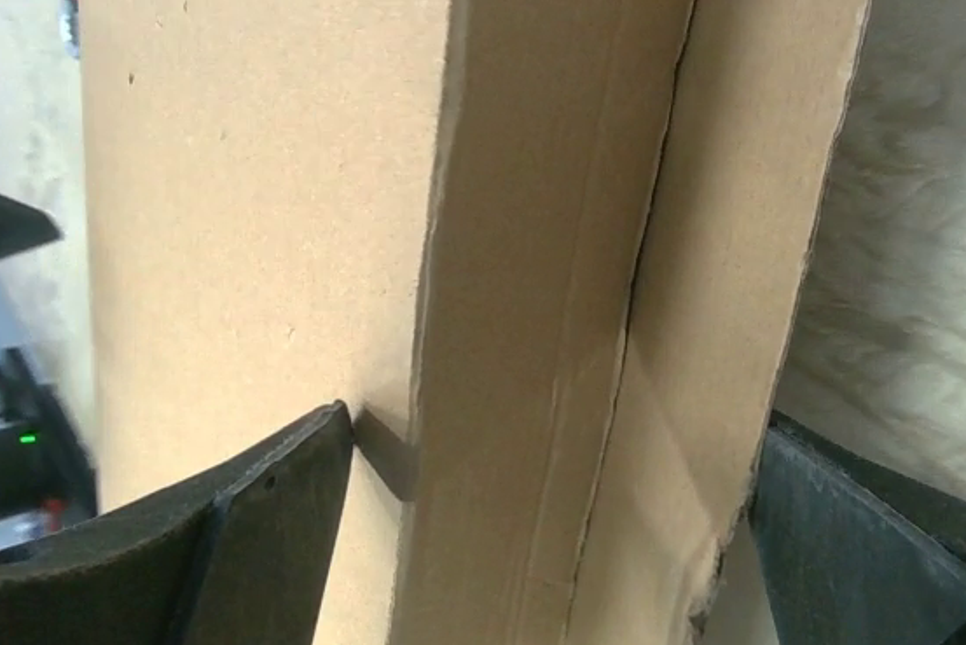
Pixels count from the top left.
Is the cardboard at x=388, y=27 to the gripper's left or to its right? left
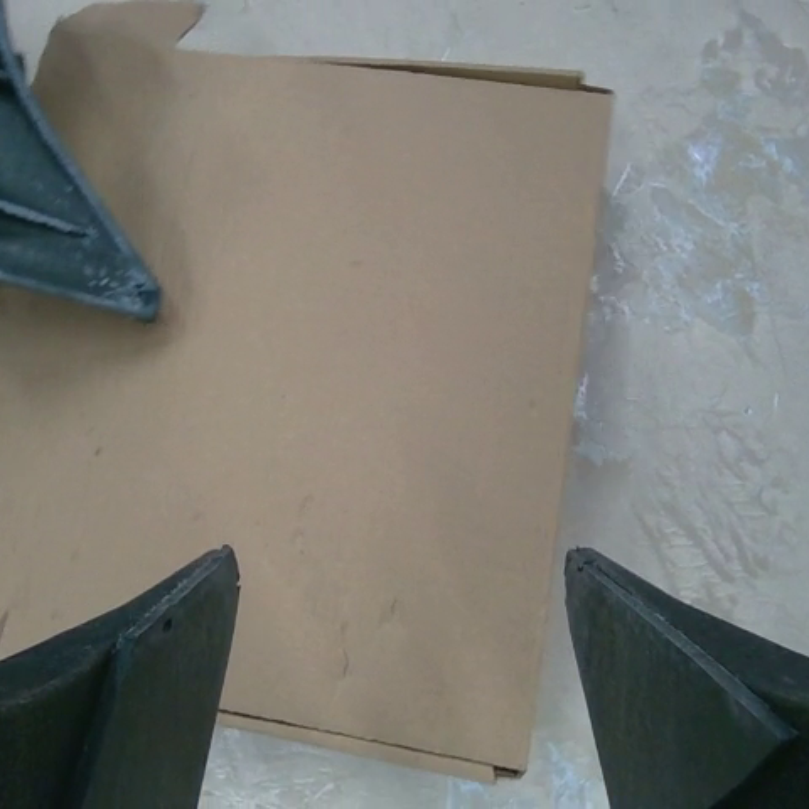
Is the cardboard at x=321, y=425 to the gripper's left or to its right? left
